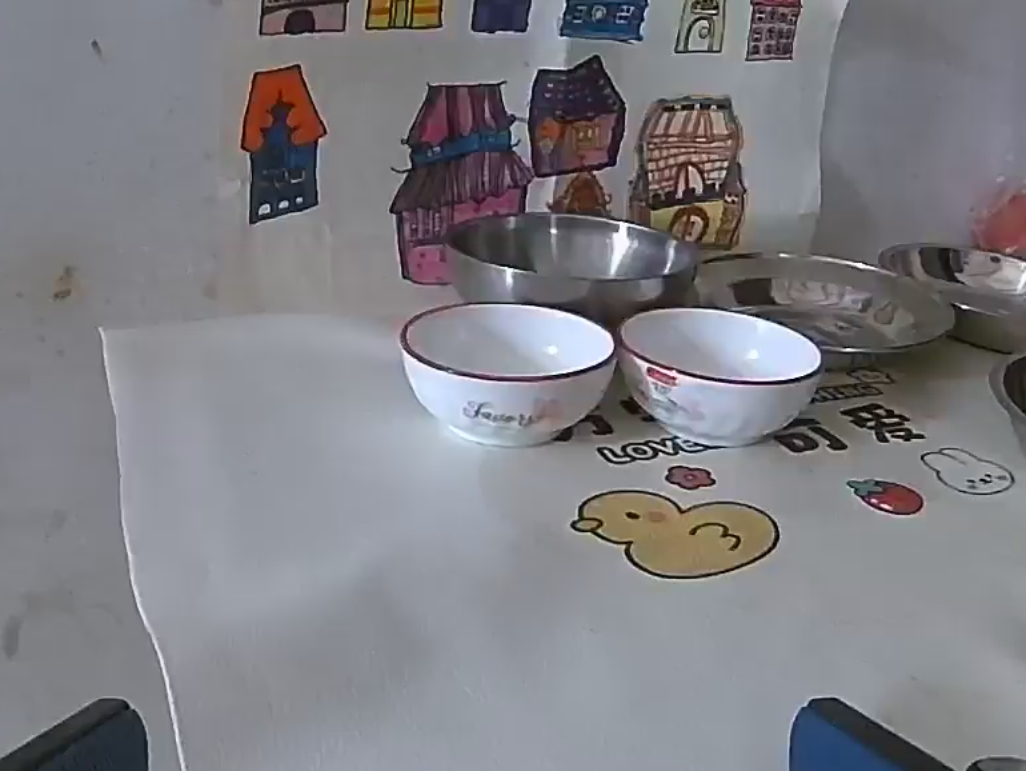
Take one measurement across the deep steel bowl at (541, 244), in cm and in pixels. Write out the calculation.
True size ≈ 12.6 cm
Opposite edges: (447, 243), (690, 287)
Apparent size = √((690 − 447)² + (287 − 243)²) = 247 px
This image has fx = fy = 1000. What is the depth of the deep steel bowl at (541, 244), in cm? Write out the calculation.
Distance from the camera = focal length × true size ÷ apparent size = 1000 × 12.6 ÷ 247 = 51.0 cm
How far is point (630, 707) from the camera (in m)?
0.267
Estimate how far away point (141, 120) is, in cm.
46.3
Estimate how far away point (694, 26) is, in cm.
53.8
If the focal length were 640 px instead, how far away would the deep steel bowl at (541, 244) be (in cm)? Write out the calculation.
Distance from the camera = focal length × true size ÷ apparent size = 640 × 12.6 ÷ 247 = 32.6 cm
